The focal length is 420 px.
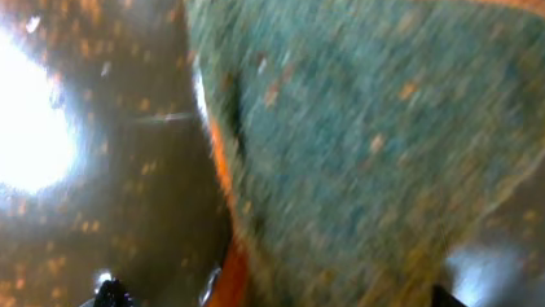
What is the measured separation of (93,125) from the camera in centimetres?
8.4

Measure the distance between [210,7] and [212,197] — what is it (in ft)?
0.126

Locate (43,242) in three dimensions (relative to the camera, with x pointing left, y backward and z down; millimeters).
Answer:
(51, -92, 20)

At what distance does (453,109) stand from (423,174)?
0.015 meters

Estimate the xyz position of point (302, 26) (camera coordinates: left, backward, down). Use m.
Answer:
(-0.006, -0.080, -0.024)

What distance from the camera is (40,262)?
0.308ft

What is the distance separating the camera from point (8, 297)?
9.7 centimetres

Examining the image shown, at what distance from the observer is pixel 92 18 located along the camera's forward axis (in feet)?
0.254

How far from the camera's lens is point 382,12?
79 millimetres

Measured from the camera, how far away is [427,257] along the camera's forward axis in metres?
0.096

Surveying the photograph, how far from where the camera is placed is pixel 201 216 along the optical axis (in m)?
0.091

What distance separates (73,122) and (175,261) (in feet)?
0.121

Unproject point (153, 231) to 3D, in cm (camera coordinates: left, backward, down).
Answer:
(2.6, -9.2, 1.7)

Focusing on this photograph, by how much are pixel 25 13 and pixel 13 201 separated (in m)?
0.039

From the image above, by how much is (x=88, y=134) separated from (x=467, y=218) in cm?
8.3

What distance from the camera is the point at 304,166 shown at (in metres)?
0.088

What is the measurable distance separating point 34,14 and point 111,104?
0.068ft

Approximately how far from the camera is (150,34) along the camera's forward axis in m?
0.079
